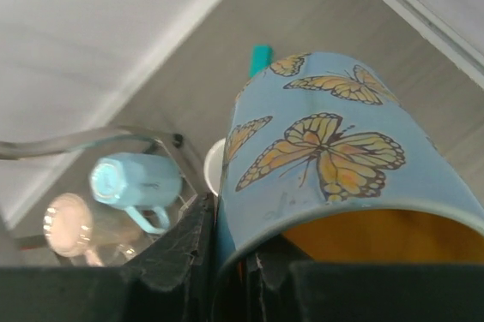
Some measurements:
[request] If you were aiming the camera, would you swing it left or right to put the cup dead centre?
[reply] Right
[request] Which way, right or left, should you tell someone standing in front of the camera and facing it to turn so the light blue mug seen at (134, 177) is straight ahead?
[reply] Right
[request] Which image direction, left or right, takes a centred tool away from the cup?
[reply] Left
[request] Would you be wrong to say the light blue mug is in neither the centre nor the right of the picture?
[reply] No
